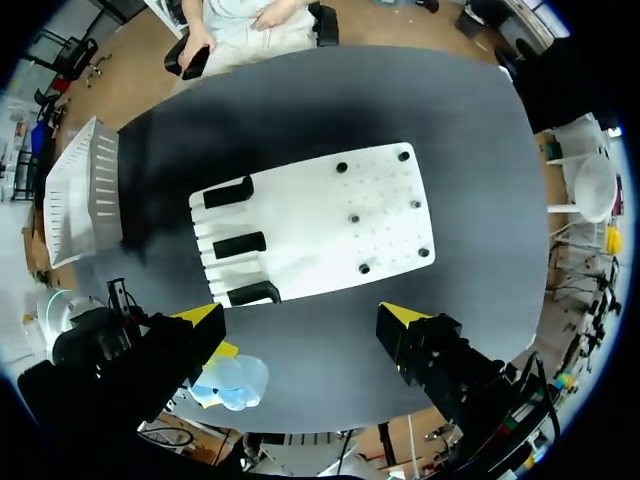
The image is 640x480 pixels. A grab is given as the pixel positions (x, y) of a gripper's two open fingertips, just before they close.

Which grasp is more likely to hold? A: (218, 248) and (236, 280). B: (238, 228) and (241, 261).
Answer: B

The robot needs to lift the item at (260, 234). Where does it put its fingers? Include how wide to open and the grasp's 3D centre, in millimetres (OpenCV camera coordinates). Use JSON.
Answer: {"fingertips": [[240, 226], [248, 260]], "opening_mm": 42, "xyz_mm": [-75, 12, 241]}

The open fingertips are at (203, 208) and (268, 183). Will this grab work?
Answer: Yes

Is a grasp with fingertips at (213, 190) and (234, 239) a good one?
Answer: No

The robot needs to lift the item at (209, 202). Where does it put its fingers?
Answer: [[230, 178], [237, 212]]

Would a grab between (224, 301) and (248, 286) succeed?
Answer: No

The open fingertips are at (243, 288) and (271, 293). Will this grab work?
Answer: No

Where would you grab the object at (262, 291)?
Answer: [[253, 274], [262, 306]]

